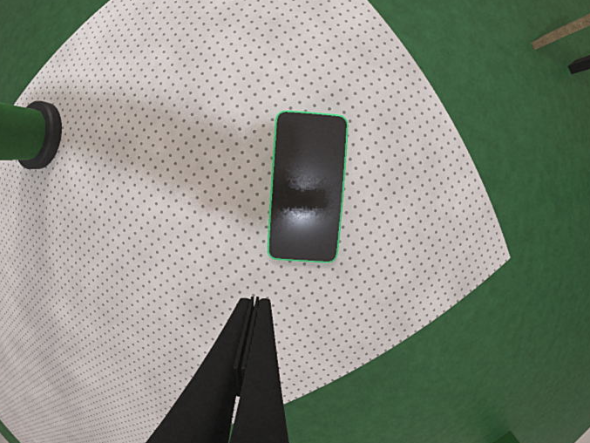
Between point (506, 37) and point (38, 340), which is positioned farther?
point (506, 37)

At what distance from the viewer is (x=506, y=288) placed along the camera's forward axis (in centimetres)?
115.7

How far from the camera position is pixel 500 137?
104.2 centimetres

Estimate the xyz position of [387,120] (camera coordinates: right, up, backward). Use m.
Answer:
(0.095, 0.102, -0.273)

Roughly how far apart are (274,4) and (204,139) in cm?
16.8

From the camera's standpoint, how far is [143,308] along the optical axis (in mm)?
301

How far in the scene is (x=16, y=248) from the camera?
11.29 inches

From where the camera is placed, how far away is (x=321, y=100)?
0.882ft

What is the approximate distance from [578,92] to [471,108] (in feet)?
3.156

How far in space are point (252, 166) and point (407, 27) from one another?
3.779ft

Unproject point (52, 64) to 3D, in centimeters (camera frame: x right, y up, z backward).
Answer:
(-32.5, 21.1, -24.8)

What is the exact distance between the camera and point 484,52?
0.978 m

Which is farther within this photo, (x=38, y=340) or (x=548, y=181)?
(x=548, y=181)

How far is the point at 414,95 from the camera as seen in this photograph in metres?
0.269

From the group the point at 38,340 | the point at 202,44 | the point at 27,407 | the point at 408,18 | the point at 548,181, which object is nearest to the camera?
the point at 202,44

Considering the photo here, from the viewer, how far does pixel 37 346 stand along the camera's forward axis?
0.313 m

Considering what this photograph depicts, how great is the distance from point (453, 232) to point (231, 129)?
0.264 metres
